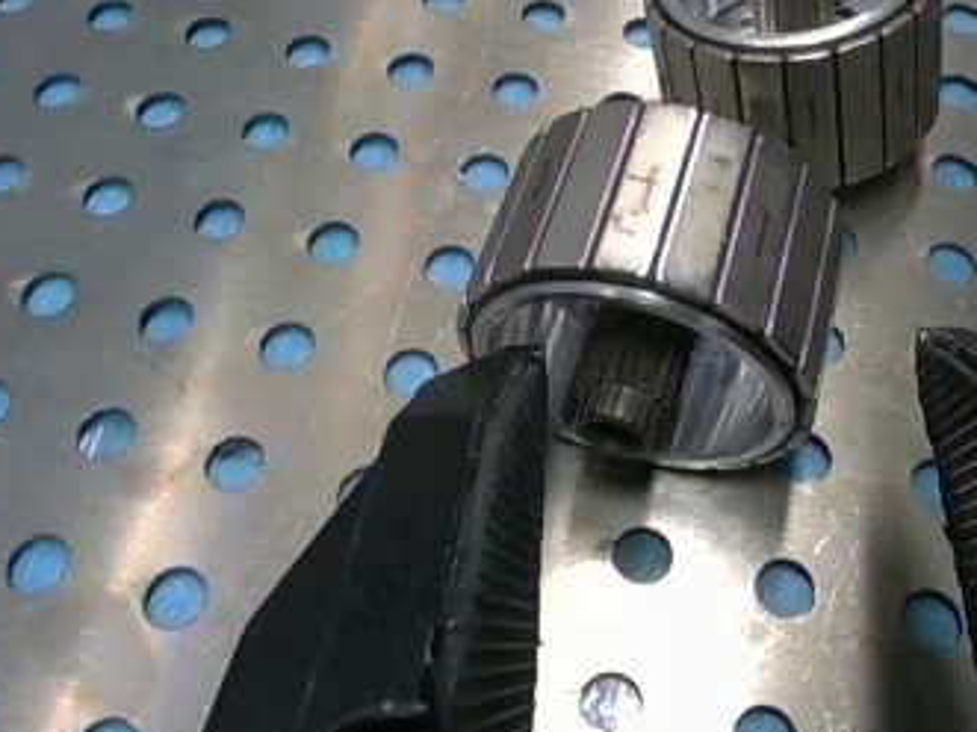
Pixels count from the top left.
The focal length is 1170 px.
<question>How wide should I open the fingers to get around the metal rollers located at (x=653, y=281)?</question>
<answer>3.5 centimeters</answer>
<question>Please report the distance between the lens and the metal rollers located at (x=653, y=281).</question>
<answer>10.3 centimeters</answer>
